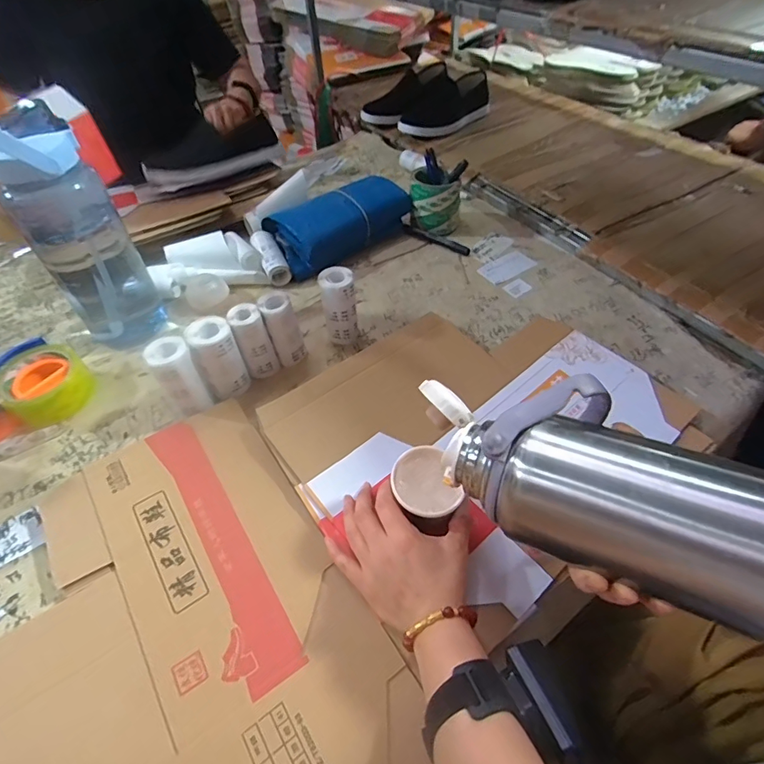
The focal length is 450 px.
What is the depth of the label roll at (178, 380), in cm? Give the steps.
Endpoints: (158, 338), (196, 414)
Actual size ≈ 10.0 cm
Apparent size = √((196 - 158)² + (414 - 338)²) = 85 px
Depth = focal length × actual size / apparent size = 450 × 10.0 / 85 = 52.9 cm
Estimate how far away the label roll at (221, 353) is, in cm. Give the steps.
Endpoints: (201, 317), (233, 396)
Actual size ≈ 10.4 cm
Apparent size = √((233 - 201)² + (396 - 317)²) = 85 px
Depth = focal length × actual size / apparent size = 450 × 10.4 / 85 = 55.1 cm
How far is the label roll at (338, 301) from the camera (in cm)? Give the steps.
Endpoints: (333, 266), (346, 346)
Actual size ≈ 10.7 cm
Apparent size = √((346 - 333)² + (346 - 266)²) = 81 px
Depth = focal length × actual size / apparent size = 450 × 10.7 / 81 = 59.4 cm
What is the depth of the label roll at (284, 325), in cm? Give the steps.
Endpoints: (270, 293), (298, 363)
Actual size ≈ 9.6 cm
Apparent size = √((298 - 270)² + (363 - 293)²) = 75 px
Depth = focal length × actual size / apparent size = 450 × 9.6 / 75 = 57.6 cm
